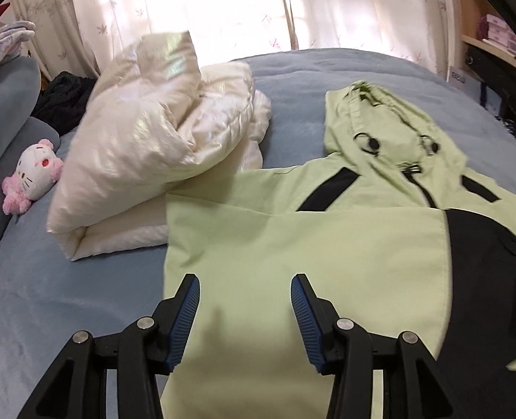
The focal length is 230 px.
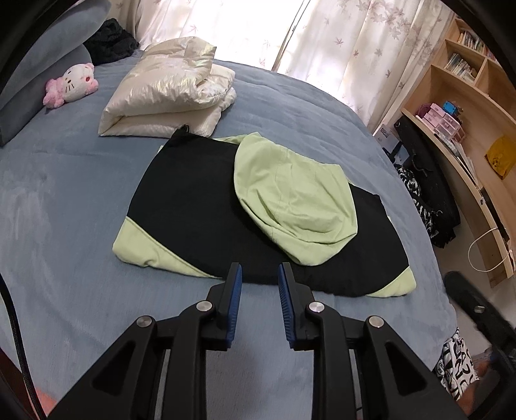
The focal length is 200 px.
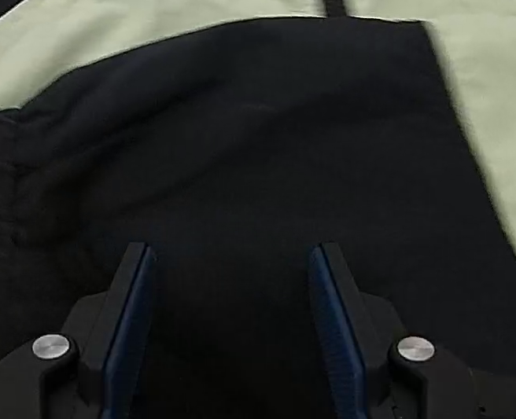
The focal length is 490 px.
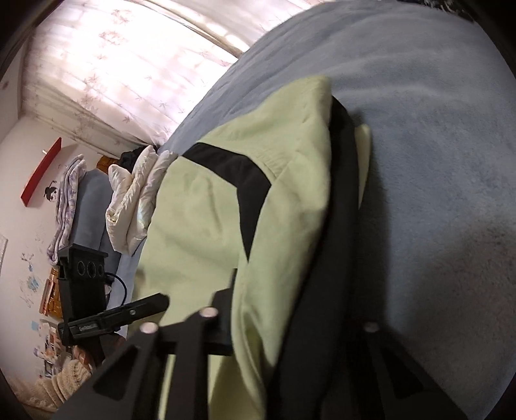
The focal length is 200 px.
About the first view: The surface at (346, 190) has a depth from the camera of 0.229 metres.
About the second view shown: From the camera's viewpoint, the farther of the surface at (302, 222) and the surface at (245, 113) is the surface at (245, 113).
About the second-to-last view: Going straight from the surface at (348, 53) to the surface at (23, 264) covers 0.132 metres.
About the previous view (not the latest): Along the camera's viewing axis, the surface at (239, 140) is 0.156 metres out.
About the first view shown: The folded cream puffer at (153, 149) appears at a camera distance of 0.148 metres.
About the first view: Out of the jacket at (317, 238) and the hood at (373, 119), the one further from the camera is the hood.
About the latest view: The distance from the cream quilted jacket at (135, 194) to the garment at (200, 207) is 0.410 metres.
